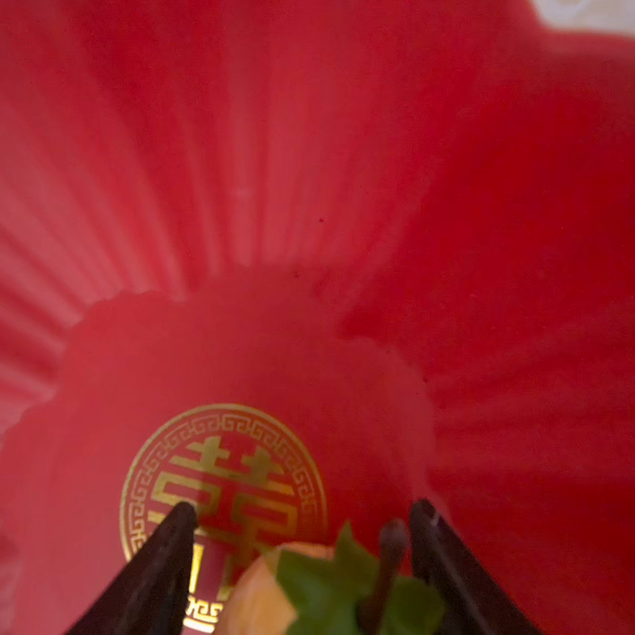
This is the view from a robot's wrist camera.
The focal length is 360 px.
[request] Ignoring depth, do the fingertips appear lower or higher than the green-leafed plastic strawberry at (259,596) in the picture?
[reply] higher
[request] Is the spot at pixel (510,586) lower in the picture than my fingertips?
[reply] yes
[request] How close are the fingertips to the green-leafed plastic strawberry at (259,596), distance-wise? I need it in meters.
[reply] 0.025 meters
